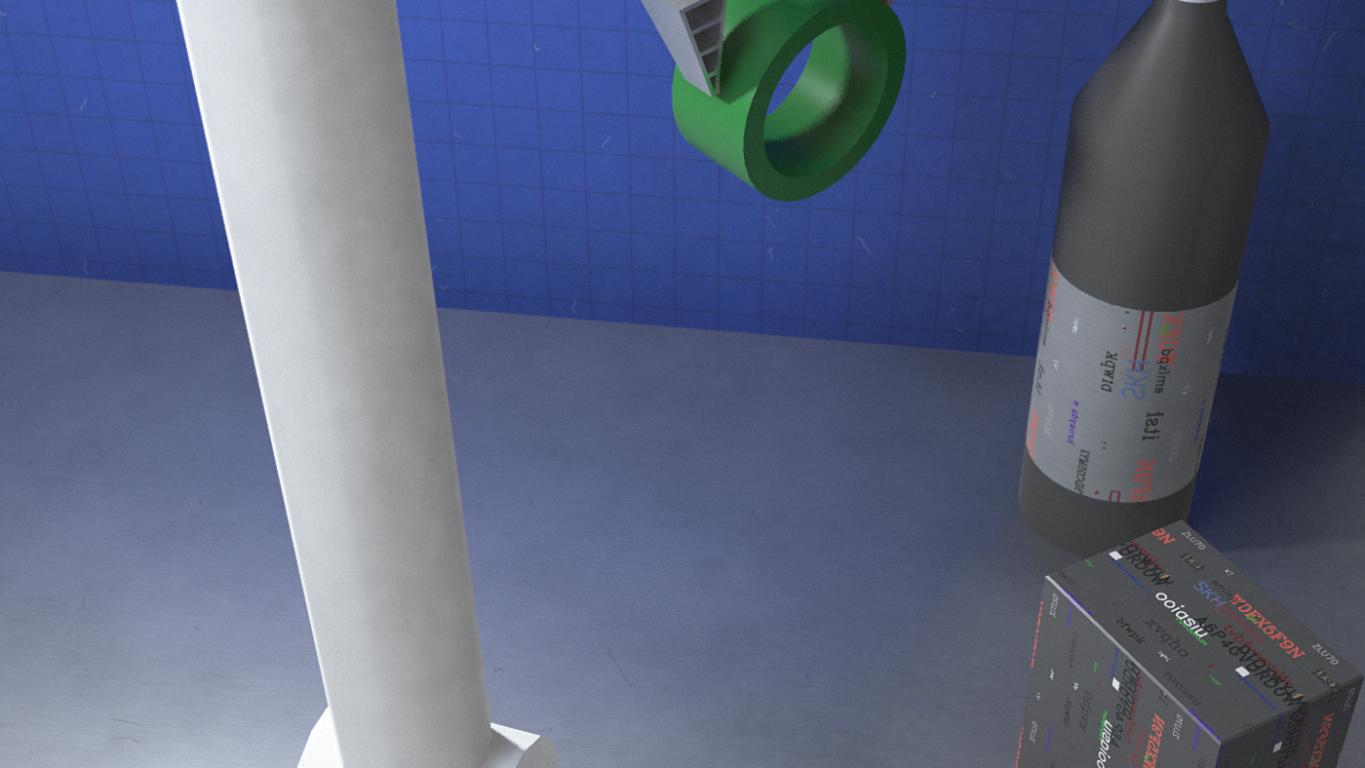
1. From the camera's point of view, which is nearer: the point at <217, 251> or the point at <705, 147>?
point at <705, 147>
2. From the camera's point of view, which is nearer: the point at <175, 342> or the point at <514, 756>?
point at <514, 756>
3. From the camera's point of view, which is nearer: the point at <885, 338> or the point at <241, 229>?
point at <241, 229>
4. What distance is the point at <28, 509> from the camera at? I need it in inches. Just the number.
38.4
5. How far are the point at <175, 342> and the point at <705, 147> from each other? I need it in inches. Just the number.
16.5
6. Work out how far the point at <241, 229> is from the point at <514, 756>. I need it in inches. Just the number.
8.0
